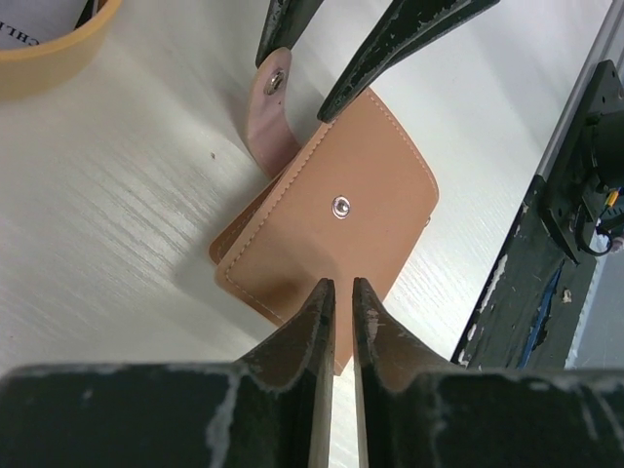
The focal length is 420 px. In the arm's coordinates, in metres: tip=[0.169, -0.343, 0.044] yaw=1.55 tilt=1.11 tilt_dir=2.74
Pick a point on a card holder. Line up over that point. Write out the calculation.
Card holder: at (294, 241)
Going straight down, the gripper lands at: (289, 286)
Error right in the picture: about -0.011 m
Error up in the picture: about 0.017 m
Picture right, in the arm's axes = (cos(yaw), sin(yaw)) = (cos(1.55), sin(1.55)) = (0.021, 1.000)
Picture up, in the arm's axes = (-sin(yaw), cos(yaw)) = (-1.000, 0.021)
Move = error right * picture right + error up * picture up = -0.011 * (0.021, 1.000) + 0.017 * (-1.000, 0.021) = (-0.017, -0.011) m
Target = tip + move = (0.169, -0.343) + (-0.017, -0.011) = (0.152, -0.354) m
Distance to move = sqrt((-0.017)^2 + (-0.011)^2) = 0.02025 m
Lined up already (within 0.02 m)? 0.02025 >= 0.02, so no
